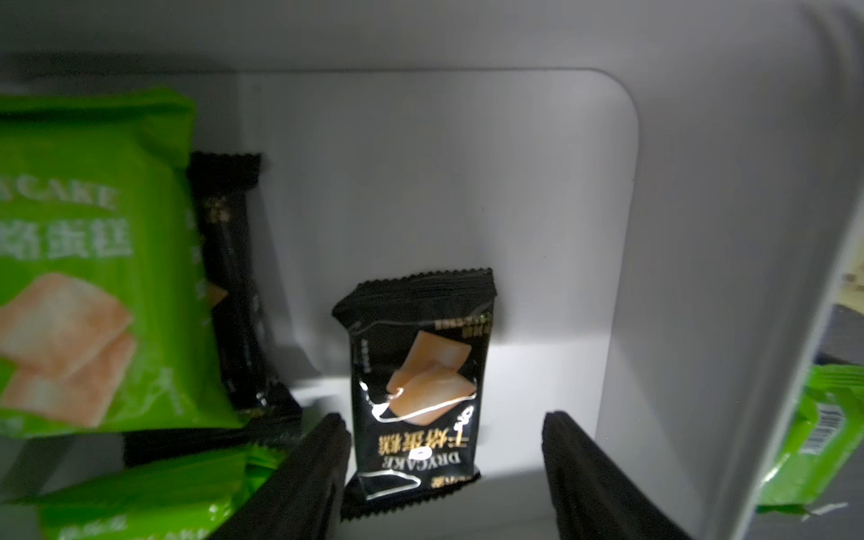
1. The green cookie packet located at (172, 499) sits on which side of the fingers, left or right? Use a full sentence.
From the hand's current position, the green cookie packet located at (172, 499) is to the left.
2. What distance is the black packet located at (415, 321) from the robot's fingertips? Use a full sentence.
From the fingertips, the distance to the black packet located at (415, 321) comes to 3.4 cm.
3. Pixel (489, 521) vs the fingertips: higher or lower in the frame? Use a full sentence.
Pixel (489, 521) is lower in the frame.
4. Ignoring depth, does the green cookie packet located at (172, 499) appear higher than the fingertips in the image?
No.
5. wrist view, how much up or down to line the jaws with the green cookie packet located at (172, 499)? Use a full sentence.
In the gripper's frame, the green cookie packet located at (172, 499) sits relative to its pointing line, up or down, at 0.2 cm down.
